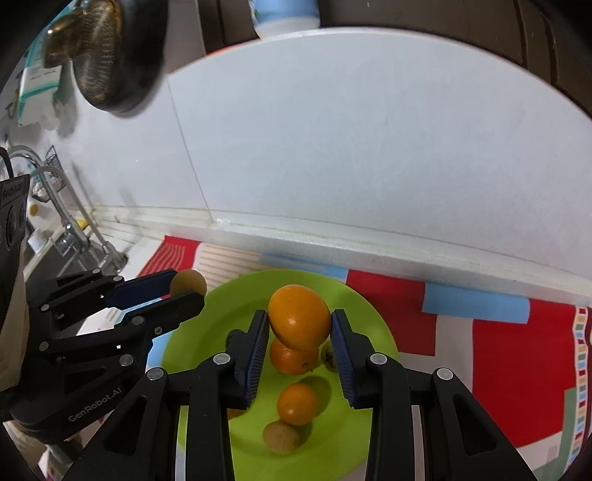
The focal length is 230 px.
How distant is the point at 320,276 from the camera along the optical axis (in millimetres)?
233

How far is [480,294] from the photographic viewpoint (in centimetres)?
19.1

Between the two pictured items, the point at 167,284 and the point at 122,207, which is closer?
the point at 167,284

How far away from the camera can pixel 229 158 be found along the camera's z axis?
21.3cm

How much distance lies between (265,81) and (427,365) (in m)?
0.285

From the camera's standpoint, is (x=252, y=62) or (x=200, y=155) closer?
(x=252, y=62)

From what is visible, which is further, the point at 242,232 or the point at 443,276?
the point at 242,232

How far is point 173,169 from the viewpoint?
0.814 ft

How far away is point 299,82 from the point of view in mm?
139

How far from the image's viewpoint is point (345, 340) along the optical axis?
0.084m

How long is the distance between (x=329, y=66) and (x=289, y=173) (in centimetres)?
10.7

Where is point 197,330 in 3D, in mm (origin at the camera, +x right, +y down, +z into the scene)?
(-104, 77, 208)

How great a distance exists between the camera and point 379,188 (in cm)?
18.5

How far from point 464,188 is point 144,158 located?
1.260ft

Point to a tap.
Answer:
[75, 232]

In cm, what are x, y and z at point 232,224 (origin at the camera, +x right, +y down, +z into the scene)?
(-8.5, -3.9, 28.0)

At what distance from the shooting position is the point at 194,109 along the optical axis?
17.9 centimetres

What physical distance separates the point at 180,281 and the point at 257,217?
141 mm
